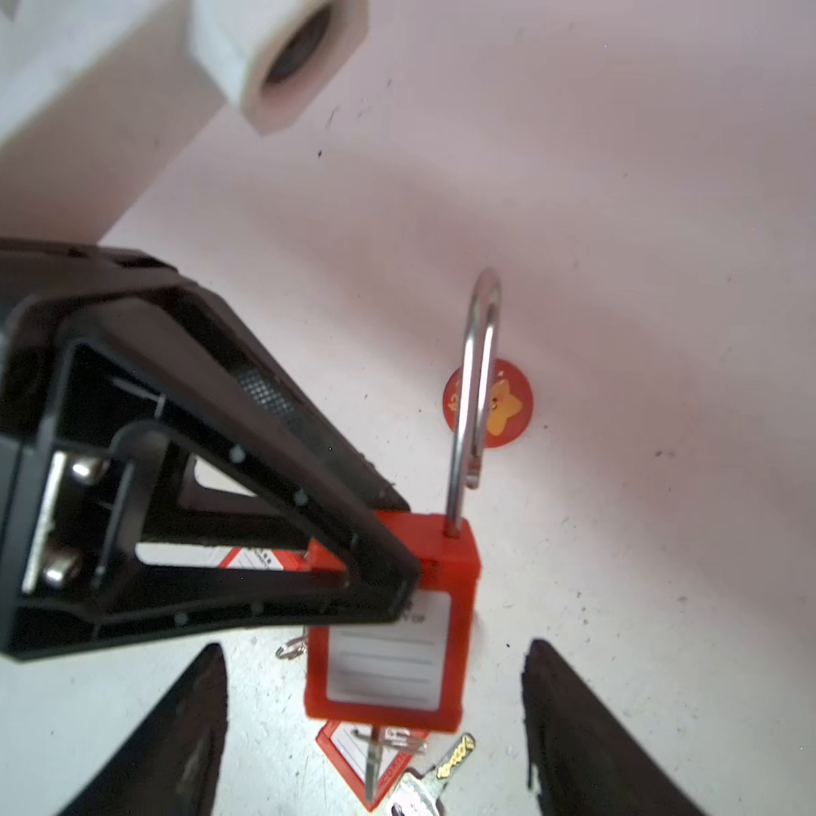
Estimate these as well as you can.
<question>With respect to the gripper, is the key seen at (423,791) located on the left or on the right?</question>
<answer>right</answer>
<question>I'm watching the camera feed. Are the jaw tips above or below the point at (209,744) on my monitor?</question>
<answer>above</answer>
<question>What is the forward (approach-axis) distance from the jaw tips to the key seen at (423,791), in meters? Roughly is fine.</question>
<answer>0.05 m</answer>
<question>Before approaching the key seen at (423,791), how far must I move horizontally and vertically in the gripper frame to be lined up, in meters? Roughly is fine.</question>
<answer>0.03 m to the right / 0.16 m down</answer>
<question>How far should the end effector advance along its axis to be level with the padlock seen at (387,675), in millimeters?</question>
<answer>7 mm</answer>
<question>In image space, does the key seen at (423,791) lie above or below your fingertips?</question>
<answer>below</answer>
